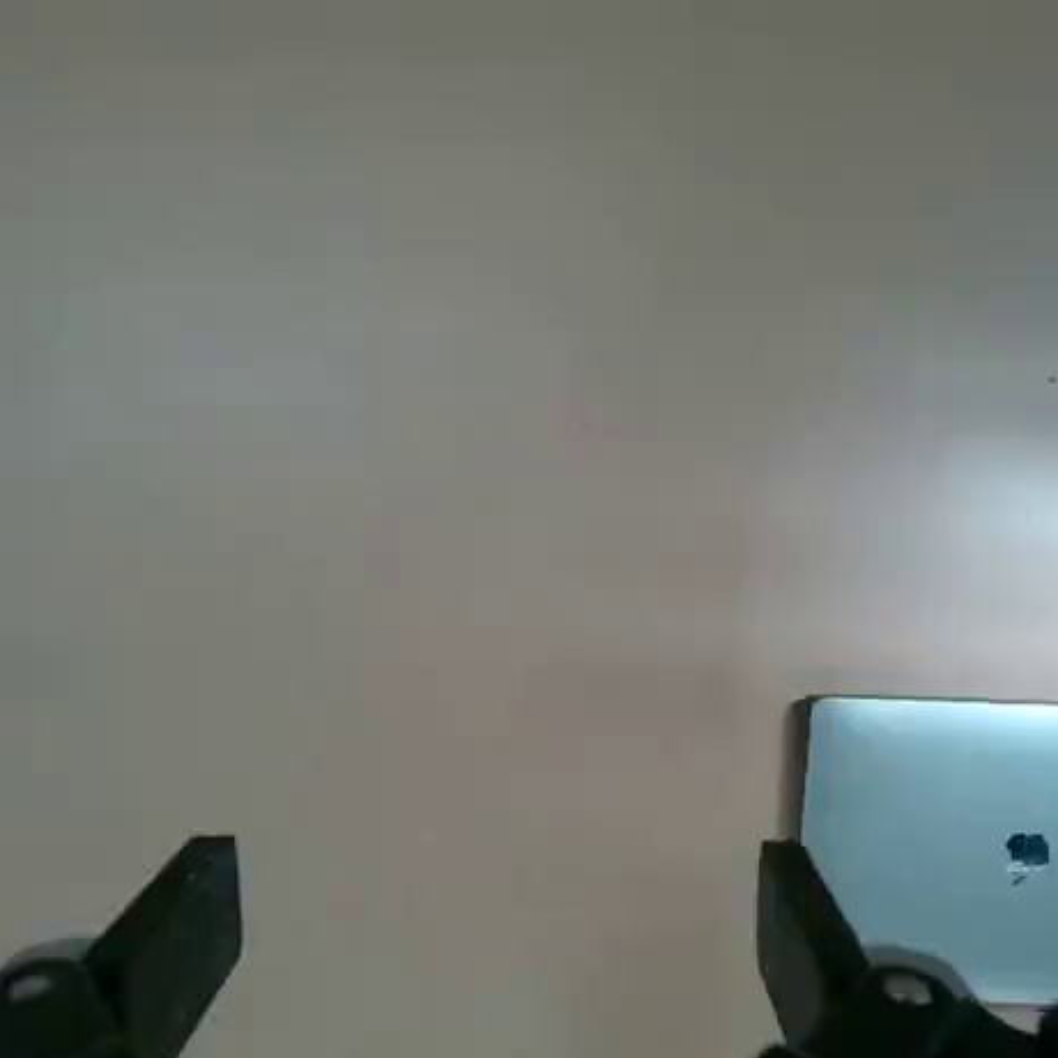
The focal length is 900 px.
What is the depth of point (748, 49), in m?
0.544
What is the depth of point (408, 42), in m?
0.547
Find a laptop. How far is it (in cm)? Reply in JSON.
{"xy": [1056, 849], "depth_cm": 59.0}
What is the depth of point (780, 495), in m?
0.576
